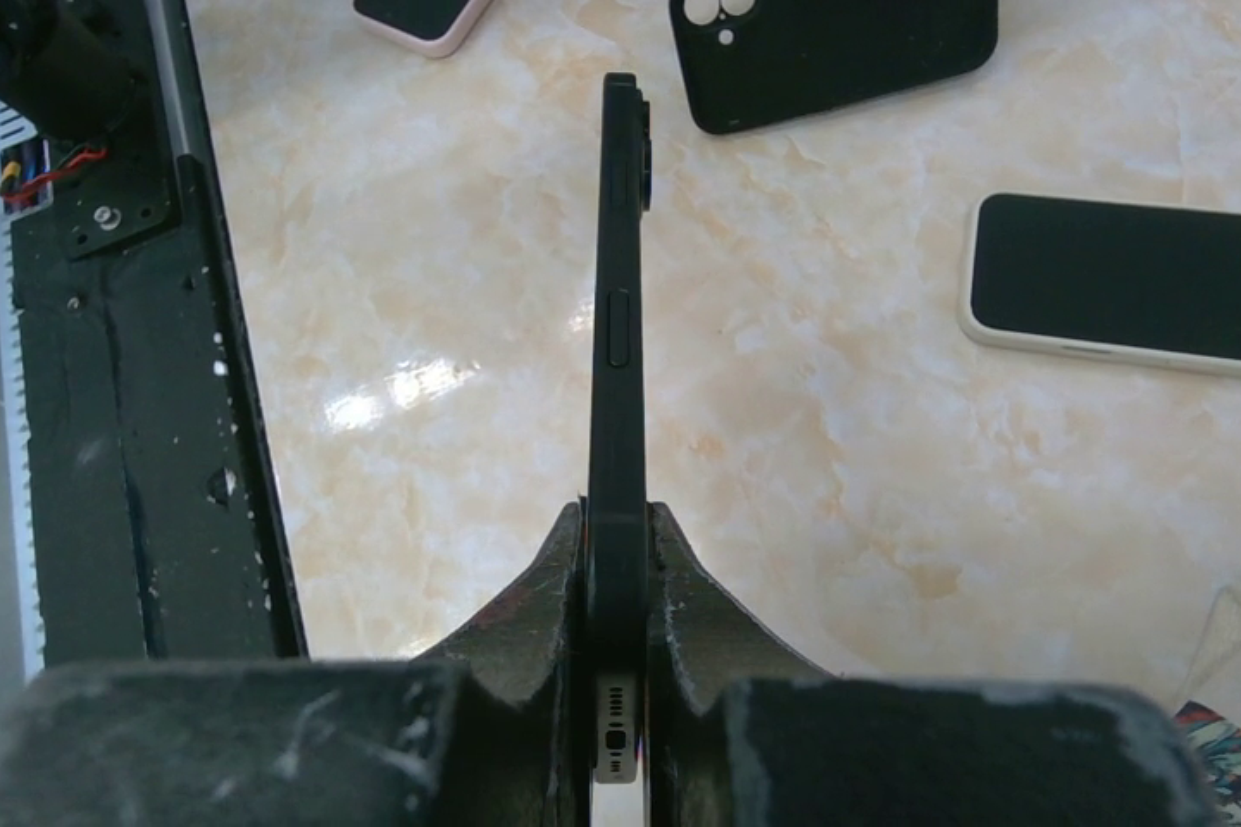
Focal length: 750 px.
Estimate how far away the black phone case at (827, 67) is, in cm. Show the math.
True size ≈ 14.7 cm
Endpoints: (681, 67), (979, 67)
Size in pixels = 979 - 681 = 298 px
Distance = focal length × true size / size in pixels = 750 × 14.7 / 298 = 37.0 cm
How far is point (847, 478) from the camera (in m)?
0.331
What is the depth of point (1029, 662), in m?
0.300
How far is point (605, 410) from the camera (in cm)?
11.0
